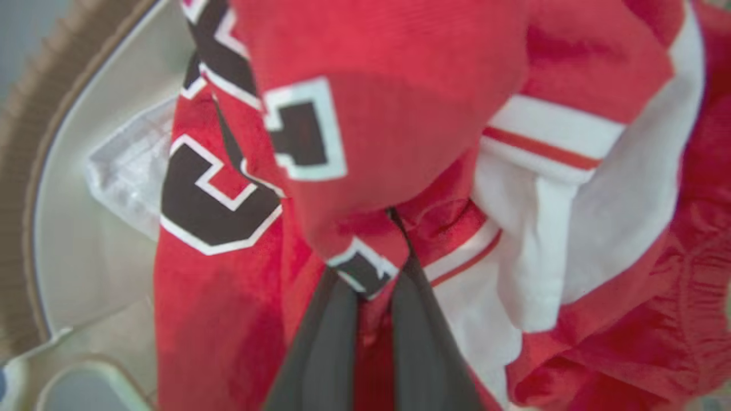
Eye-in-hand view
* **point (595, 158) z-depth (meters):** 0.071
